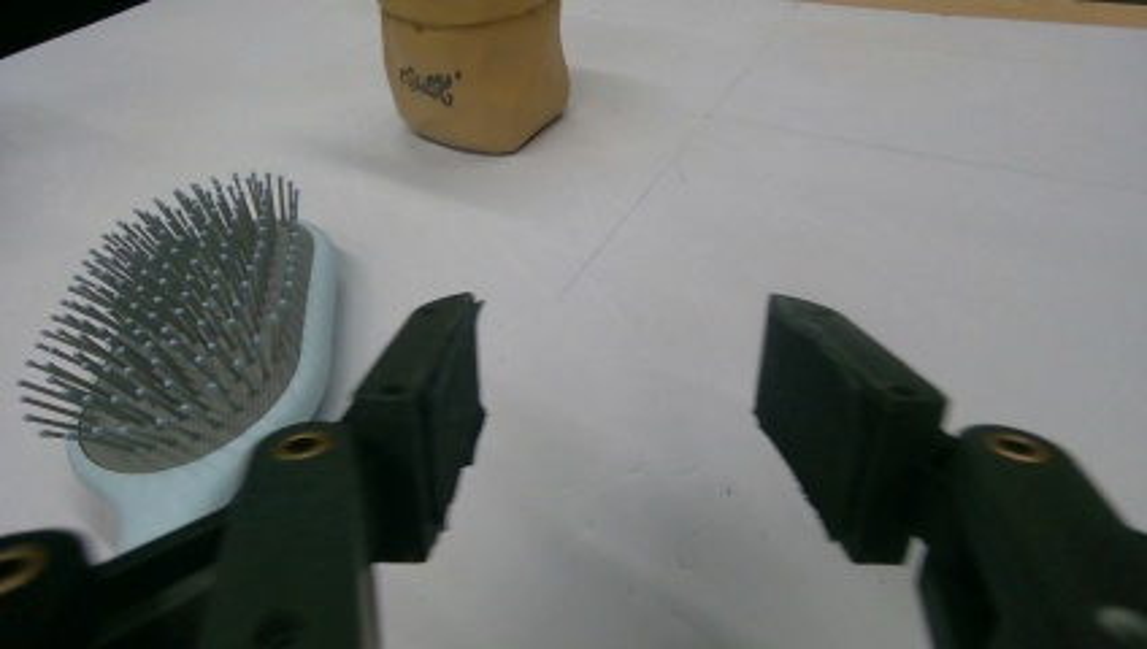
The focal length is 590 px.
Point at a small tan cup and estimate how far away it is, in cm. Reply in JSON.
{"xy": [472, 50], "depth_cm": 23.9}
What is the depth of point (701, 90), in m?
0.298
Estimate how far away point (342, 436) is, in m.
0.070
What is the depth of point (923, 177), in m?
0.234
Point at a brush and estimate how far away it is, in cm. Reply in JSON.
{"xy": [185, 344], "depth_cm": 15.7}
